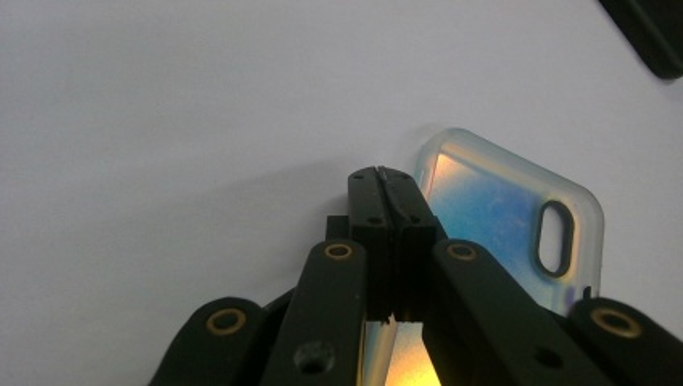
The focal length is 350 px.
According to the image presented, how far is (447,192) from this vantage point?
126mm

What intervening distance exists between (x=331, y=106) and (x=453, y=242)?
66 mm

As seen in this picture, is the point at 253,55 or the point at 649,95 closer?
the point at 253,55

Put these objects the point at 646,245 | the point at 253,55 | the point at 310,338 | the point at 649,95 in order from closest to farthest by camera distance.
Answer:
1. the point at 310,338
2. the point at 253,55
3. the point at 646,245
4. the point at 649,95

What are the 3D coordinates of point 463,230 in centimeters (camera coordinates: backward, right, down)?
(-12.4, 4.3, 1.3)

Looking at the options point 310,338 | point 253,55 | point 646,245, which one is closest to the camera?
point 310,338

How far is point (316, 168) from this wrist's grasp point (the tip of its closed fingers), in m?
0.021

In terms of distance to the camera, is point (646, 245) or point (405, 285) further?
point (646, 245)

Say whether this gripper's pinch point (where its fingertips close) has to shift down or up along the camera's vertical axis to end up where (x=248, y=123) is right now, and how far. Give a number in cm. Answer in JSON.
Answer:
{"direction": "up", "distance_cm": 2.4}

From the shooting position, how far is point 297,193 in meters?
0.109

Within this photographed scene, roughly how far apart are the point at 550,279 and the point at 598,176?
5.7 cm

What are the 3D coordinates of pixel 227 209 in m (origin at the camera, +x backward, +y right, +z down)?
(-0.101, -0.033, 0.005)

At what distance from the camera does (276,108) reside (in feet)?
0.375

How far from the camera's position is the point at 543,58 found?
162 mm

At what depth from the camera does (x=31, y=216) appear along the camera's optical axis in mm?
86

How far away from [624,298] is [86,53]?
20.8 centimetres

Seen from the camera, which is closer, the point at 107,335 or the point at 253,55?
the point at 107,335

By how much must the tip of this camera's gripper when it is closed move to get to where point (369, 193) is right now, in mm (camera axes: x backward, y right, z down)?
(21, -3, -2)

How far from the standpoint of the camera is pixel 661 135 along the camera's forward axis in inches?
6.82

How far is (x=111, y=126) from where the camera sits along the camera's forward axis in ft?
0.320

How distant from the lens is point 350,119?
0.399 ft

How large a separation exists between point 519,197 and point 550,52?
8.0 centimetres

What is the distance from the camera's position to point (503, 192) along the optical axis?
0.133 m

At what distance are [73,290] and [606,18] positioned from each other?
259 millimetres

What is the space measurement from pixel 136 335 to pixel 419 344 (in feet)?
0.256

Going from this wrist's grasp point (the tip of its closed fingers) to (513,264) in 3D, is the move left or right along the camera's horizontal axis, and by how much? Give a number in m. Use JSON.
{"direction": "right", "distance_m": 0.052}

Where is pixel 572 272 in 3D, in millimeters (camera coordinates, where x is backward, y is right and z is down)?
(-134, 89, 31)
